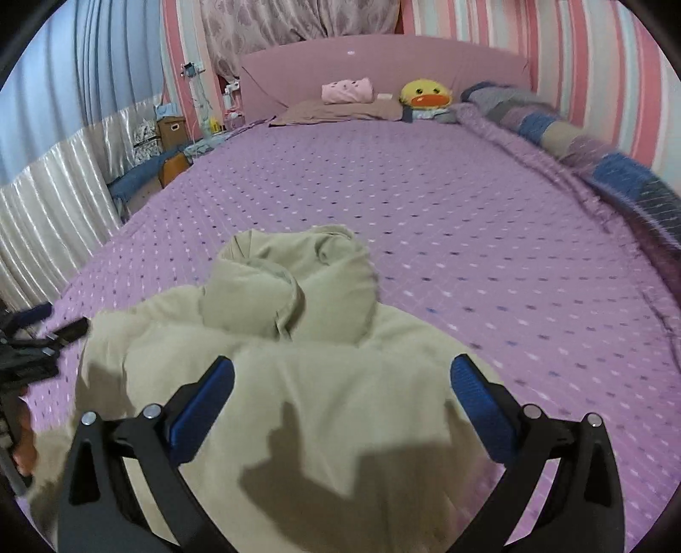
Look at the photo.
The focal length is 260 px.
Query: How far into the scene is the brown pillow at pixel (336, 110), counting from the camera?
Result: 46.8 in.
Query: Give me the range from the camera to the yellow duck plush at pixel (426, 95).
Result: 43.7 in.
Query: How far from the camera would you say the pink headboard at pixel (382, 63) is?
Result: 45.0 in.
